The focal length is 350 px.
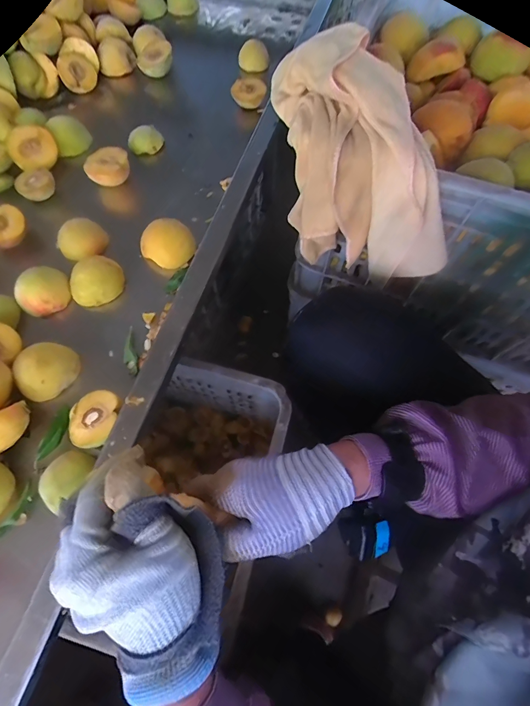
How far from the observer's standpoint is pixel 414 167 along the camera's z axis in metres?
0.303

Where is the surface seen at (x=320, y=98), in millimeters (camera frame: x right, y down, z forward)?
(53, -246, 339)

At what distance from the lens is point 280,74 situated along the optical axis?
1.213 feet

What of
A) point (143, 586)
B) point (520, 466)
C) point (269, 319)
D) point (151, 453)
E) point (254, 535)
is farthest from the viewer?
point (269, 319)

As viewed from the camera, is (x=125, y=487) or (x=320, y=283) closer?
(x=125, y=487)

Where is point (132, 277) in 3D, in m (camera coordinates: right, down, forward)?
(-0.178, -0.101, 0.469)

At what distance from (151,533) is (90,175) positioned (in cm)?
48.4

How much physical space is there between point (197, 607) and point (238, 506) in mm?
65

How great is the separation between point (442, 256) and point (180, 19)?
2.467ft

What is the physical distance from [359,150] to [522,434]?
282 mm

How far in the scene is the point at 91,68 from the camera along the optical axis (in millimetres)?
593

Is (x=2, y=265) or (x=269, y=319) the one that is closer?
(x=2, y=265)

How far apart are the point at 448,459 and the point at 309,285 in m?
0.362

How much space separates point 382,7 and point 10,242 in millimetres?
590

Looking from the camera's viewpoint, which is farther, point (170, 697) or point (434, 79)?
point (434, 79)

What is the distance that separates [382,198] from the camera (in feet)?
1.084

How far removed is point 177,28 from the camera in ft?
2.350

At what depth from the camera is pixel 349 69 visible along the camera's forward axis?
33.0 cm

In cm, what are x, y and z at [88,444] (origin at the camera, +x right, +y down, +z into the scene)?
(-17.4, 9.0, 34.6)

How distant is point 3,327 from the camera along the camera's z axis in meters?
0.394

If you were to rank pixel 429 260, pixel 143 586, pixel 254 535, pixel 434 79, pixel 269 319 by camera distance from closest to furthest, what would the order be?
pixel 143 586
pixel 254 535
pixel 429 260
pixel 434 79
pixel 269 319

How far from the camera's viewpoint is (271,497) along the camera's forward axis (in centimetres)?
24.8

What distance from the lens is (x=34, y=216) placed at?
0.513 meters
